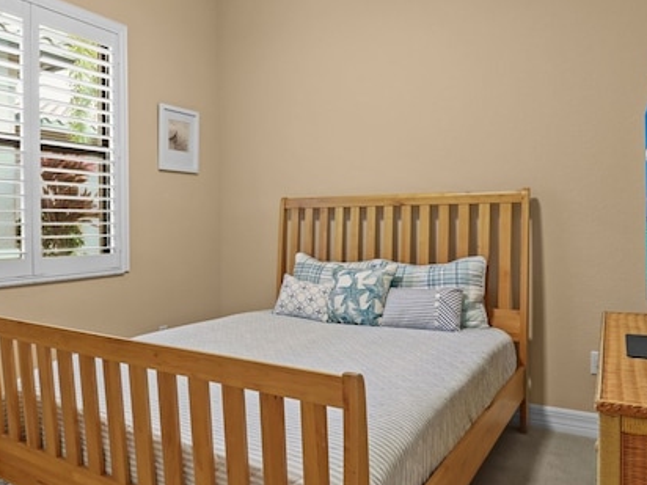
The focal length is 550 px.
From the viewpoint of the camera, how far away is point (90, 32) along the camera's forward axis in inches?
113

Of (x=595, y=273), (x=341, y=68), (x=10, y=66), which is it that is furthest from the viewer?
(x=341, y=68)

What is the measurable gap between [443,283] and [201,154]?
6.09 ft

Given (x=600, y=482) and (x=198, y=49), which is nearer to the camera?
(x=600, y=482)

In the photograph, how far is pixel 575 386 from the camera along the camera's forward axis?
9.90ft

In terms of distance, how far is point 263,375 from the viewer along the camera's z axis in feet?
4.17

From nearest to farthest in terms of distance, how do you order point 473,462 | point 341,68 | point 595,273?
point 473,462 < point 595,273 < point 341,68

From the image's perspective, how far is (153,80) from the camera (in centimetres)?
332

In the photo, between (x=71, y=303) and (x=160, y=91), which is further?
(x=160, y=91)

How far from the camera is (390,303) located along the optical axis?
2.92 metres

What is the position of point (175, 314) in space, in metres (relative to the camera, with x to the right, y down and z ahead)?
(-0.98, 0.47, 3.58)

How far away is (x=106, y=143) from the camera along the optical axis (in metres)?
3.03

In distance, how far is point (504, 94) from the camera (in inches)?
121

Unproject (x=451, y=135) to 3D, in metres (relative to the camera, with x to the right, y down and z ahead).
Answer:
(0.72, -0.61, 3.21)

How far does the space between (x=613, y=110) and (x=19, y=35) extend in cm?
294

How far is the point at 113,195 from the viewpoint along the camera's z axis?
307 centimetres

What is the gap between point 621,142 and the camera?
2838mm

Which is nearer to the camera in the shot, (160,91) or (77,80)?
(77,80)

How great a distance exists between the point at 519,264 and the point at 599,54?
3.68ft

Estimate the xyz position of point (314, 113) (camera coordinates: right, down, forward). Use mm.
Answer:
(-62, -849, 3585)

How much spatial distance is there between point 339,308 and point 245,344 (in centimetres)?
68

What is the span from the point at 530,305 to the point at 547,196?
0.57m

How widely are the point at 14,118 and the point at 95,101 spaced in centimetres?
54
